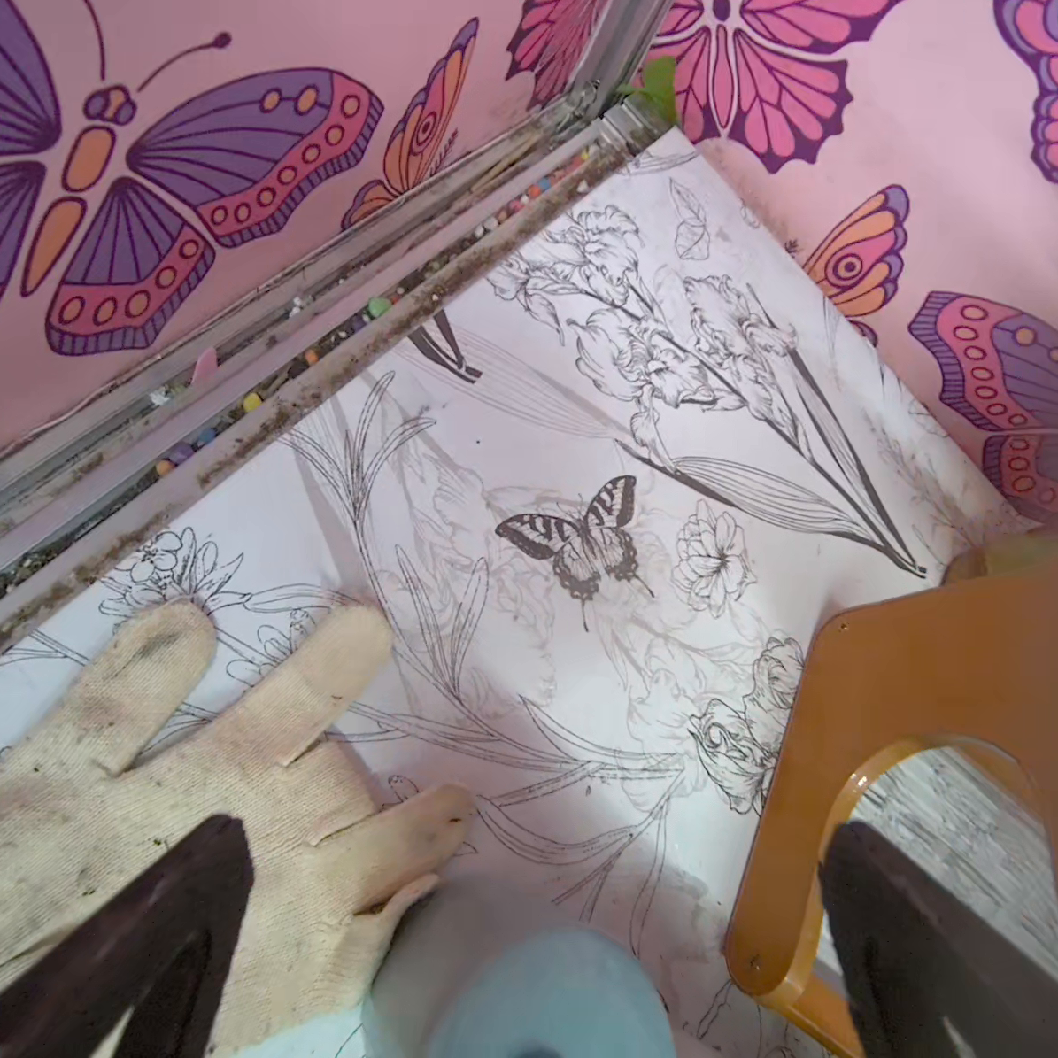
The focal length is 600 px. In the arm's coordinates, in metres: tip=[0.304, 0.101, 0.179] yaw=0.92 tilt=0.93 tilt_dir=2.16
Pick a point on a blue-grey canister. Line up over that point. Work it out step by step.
Blue-grey canister: at (538, 990)
Where the gripper would land: (376, 810)
Gap right in the picture ~ 0.033 m
Gap up in the picture ~ -0.038 m
Picture right, in the arm's axes = (cos(yaw), sin(yaw)) = (cos(0.92), sin(0.92)) = (0.606, 0.796)
Picture up, in the arm's axes = (-sin(yaw), cos(yaw)) = (-0.796, 0.606)
Move = gap right * picture right + gap up * picture up = 0.033 * (0.606, 0.796) + (-0.038) * (-0.796, 0.606) = (0.050, 0.003) m
Goal = tip + move = (0.304, 0.101) + (0.050, 0.003) = (0.354, 0.104) m
Distance to move = sqrt(0.050**2 + 0.003**2) = 0.050 m
Already lined up (within 0.02 m)? 0.050 >= 0.02, so no
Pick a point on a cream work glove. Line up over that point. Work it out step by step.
Cream work glove: at (132, 777)
Where the gripper would land: (376, 810)
Gap right in the picture ~ -0.083 m
Gap up in the picture ~ 0.011 m
Picture right, in the arm's axes = (cos(yaw), sin(yaw)) = (cos(0.92), sin(0.92)) = (0.606, 0.796)
Picture up, in the arm's axes = (-sin(yaw), cos(yaw)) = (-0.796, 0.606)
Move = gap right * picture right + gap up * picture up = -0.083 * (0.606, 0.796) + 0.011 * (-0.796, 0.606) = (-0.059, -0.059) m
Goal = tip + move = (0.304, 0.101) + (-0.059, -0.059) = (0.245, 0.042) m
Distance to move = sqrt((-0.059)**2 + (-0.059)**2) = 0.083 m
Already lined up (within 0.02 m)? 0.083 >= 0.02, so no
